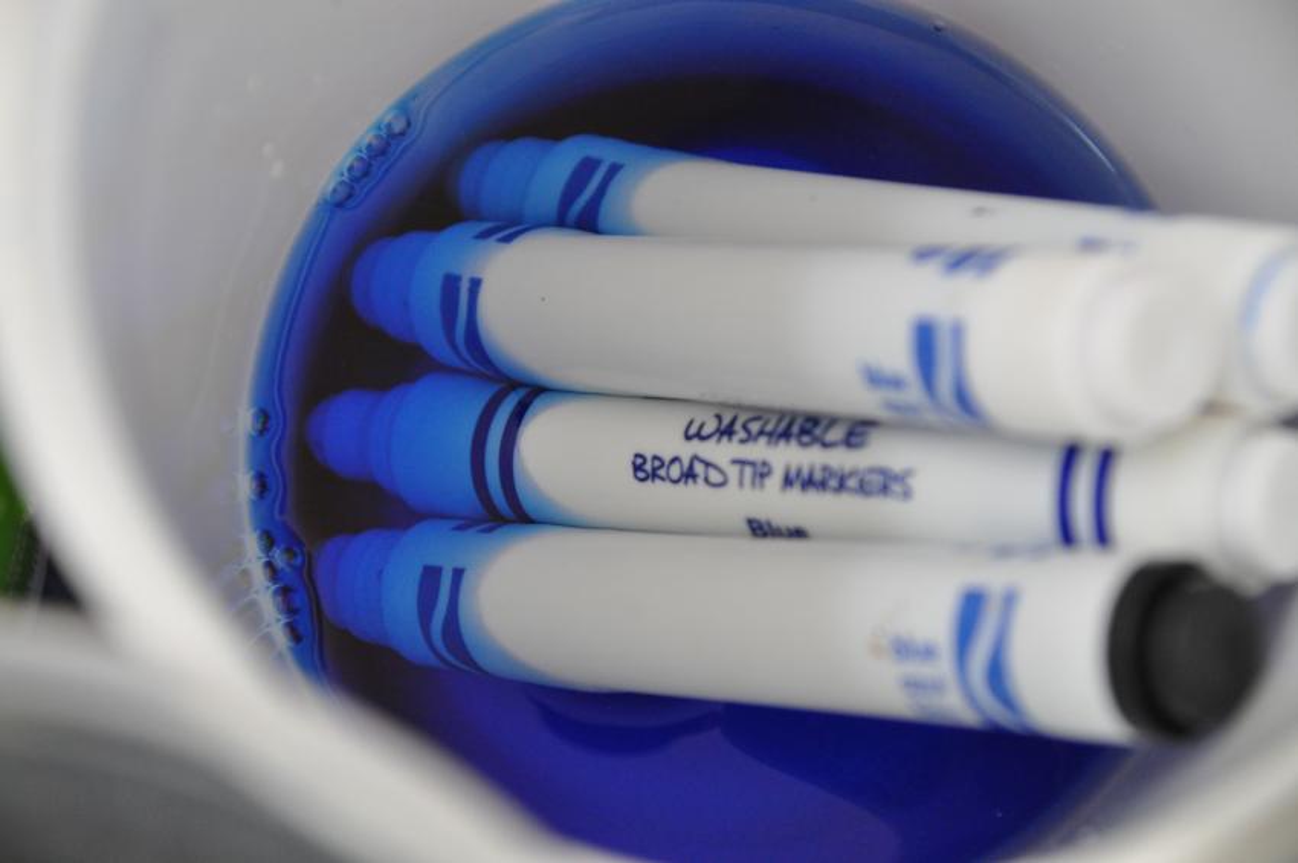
[request] gripper aperture needed for the black marker cap located at (1182,651)? (in cm)
[reply] 1.6 centimetres
[request] What would you say the width of the marker located at (811,627) is? (in cm)
[reply] 1.6 centimetres
[request] How far away from the viewer does the marker located at (811,627) sit?
(a) 49.8 centimetres
(b) 25.6 centimetres
[reply] b
[request] Of the blue marker tip located at (355,581) and the black marker cap located at (1182,651), which one is farther from the camera?
(a) the black marker cap
(b) the blue marker tip
[reply] b
